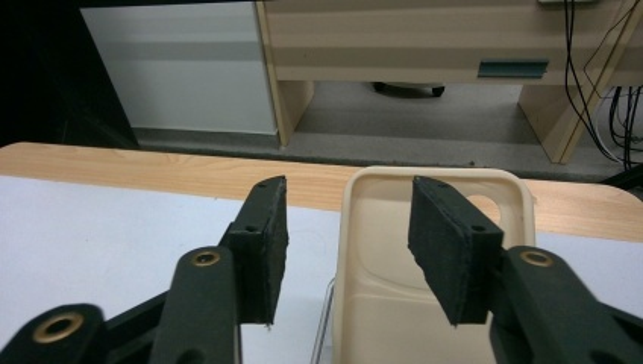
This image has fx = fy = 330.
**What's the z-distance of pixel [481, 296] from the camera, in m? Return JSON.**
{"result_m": 0.075}

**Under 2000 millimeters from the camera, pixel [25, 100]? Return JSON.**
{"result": true}

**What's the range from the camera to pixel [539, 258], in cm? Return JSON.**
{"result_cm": 6.7}

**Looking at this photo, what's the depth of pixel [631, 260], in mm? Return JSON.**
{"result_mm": 233}

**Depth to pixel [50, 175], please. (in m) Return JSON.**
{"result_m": 0.411}

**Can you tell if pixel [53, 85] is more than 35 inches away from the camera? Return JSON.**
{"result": true}

